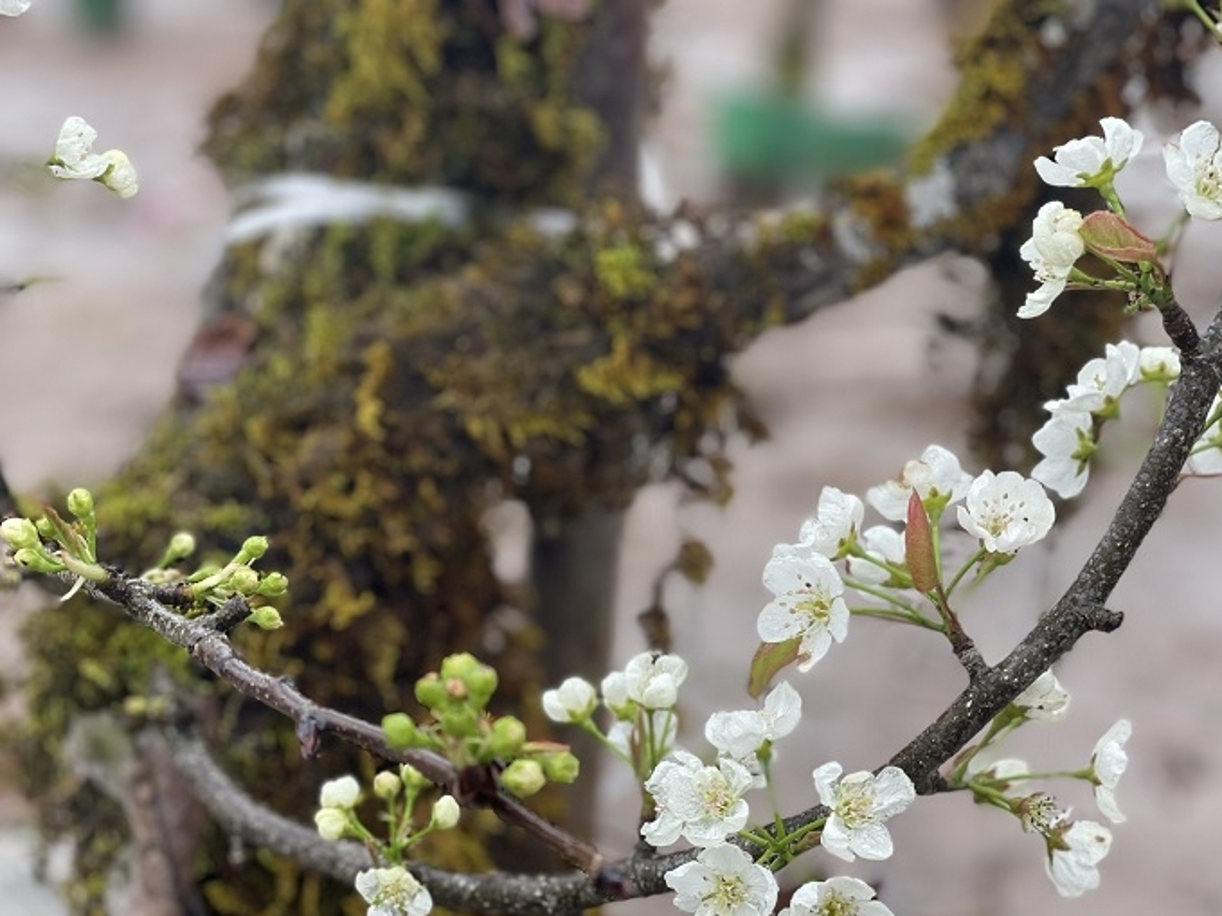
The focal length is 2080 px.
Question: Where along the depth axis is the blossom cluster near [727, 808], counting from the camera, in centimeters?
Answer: 44.1 centimeters

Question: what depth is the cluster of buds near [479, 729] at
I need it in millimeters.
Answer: 415 millimeters

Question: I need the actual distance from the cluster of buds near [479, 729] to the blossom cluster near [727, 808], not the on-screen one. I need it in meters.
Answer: 0.060 meters

